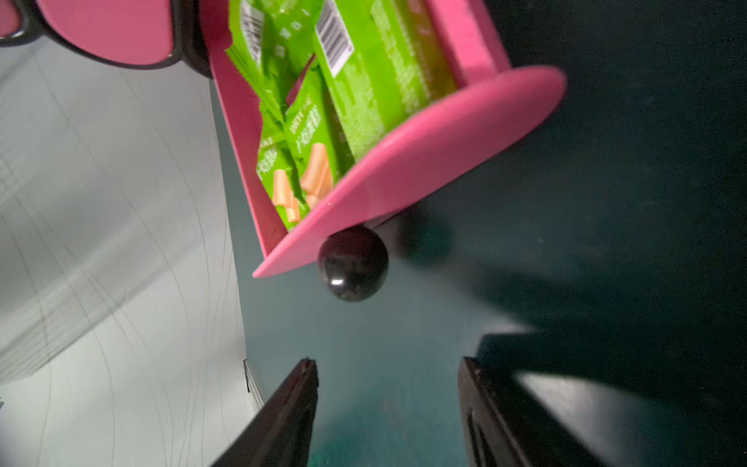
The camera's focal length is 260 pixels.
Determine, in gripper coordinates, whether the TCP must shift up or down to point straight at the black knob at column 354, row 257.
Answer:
Up.
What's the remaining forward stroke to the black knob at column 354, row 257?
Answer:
Approx. 1.7cm.
